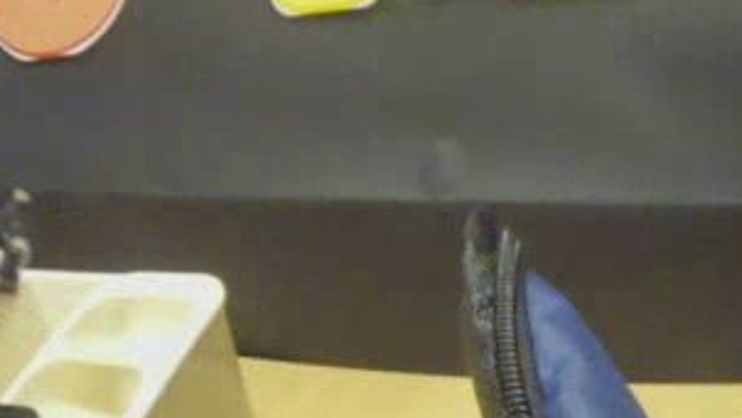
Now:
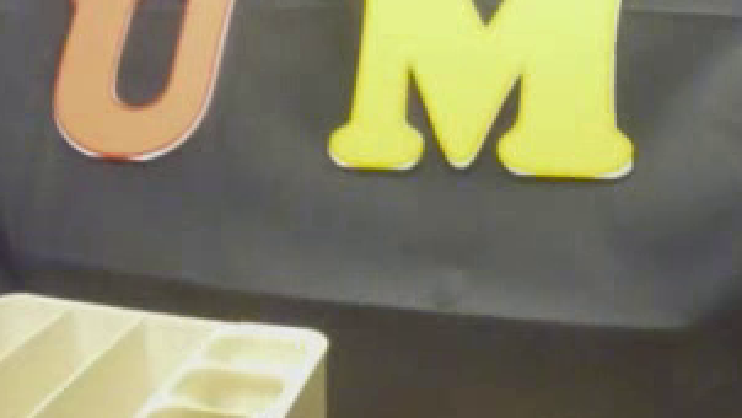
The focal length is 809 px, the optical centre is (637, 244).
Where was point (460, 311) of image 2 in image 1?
[463, 196]
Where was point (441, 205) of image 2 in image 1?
[420, 50]
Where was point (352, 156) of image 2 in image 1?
out of view
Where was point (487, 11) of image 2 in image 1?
out of view
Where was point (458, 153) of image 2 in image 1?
out of view
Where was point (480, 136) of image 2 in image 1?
out of view
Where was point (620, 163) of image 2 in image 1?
out of view
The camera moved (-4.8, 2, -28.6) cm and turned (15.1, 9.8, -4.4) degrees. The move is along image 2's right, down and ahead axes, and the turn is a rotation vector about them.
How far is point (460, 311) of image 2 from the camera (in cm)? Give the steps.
Match in image 1: (463, 196)
Lens distortion: too large to triangulate
Depth ~ 86.1 cm
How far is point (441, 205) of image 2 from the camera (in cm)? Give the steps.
Match in image 1: (420, 50)
Lens distortion: too large to triangulate
Depth ~ 88.1 cm
